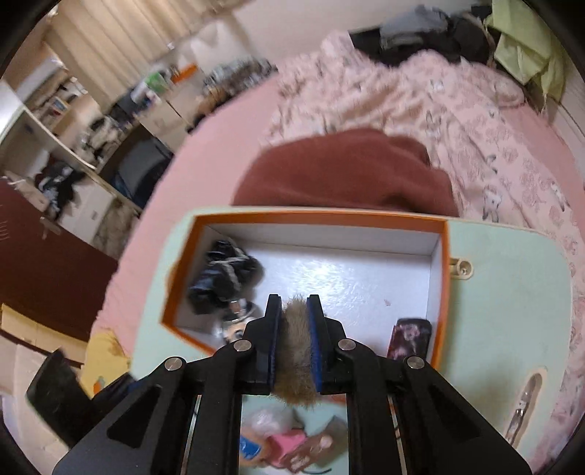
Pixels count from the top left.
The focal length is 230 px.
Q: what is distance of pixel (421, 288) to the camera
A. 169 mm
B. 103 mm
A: A. 169 mm
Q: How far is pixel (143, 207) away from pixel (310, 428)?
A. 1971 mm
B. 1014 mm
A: A. 1971 mm
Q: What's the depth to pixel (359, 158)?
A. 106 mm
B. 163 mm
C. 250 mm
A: C. 250 mm
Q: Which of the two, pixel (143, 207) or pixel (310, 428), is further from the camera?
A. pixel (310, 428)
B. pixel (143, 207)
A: B. pixel (143, 207)
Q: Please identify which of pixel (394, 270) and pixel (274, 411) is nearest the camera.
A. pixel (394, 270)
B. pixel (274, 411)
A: B. pixel (274, 411)
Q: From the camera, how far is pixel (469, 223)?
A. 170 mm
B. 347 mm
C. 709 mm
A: A. 170 mm
